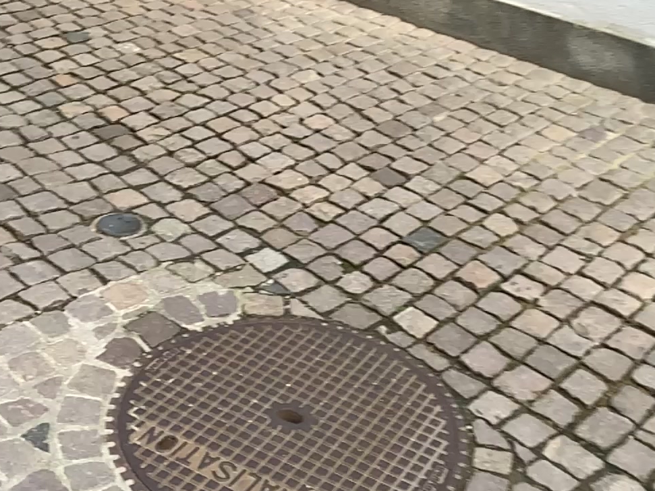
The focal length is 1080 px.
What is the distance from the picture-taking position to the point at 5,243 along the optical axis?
268 centimetres

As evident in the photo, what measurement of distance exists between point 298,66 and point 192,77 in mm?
378

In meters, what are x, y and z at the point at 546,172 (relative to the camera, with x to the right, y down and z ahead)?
(0.65, -0.21, 3.17)

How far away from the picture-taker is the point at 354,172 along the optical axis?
10.3 ft

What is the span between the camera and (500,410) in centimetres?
232

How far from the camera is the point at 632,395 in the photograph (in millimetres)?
2359

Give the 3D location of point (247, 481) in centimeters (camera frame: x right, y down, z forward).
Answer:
(-15, 44, 206)

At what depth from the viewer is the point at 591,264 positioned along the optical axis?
2.79m

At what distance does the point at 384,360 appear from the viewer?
95.7 inches

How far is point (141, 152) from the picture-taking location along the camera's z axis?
319 cm

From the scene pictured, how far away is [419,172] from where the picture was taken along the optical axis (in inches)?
125

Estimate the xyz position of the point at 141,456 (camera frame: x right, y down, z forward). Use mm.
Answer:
(-353, 400, 2084)

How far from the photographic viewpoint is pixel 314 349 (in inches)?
96.1
